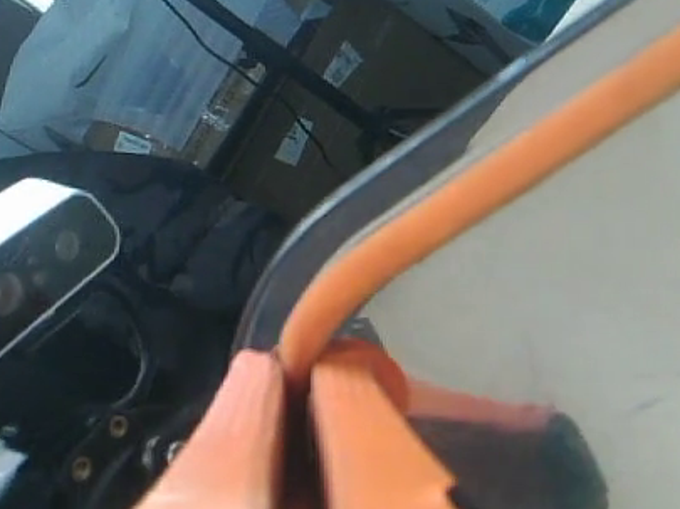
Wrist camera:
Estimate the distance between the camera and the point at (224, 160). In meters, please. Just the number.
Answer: 1.86
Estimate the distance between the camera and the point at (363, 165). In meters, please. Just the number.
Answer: 1.67
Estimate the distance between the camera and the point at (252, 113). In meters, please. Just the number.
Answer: 1.86
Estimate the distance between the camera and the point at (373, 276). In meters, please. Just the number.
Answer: 0.11
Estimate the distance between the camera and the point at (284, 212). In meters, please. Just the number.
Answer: 1.84
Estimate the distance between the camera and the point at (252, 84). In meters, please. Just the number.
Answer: 1.83
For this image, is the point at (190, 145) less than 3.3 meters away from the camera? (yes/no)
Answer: yes
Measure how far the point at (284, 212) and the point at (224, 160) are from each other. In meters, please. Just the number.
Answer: 0.18
